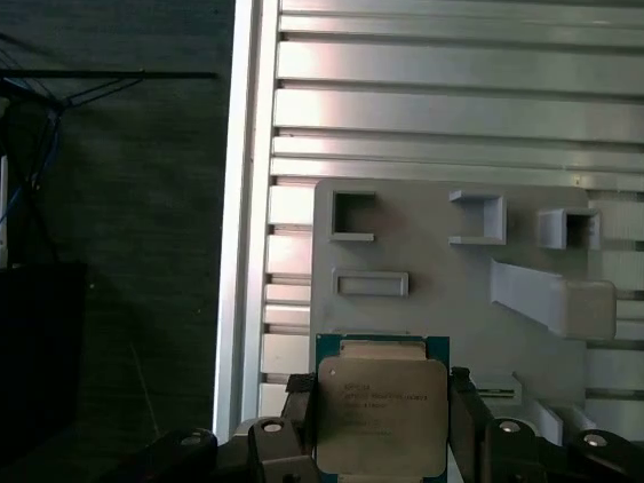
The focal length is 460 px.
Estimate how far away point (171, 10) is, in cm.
127.1
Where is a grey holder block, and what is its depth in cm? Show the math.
Pixel: (573, 308)
Endpoints: (548, 327), (558, 275)
Apparent span = √((558 − 548)² + (327 − 275)²) = 53 px
Actual span ≈ 2.7 cm
Depth = focal length × actual span / apparent span = 460 × 2.7 / 53 = 23.4 cm
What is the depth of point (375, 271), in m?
0.348
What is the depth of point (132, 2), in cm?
127.5
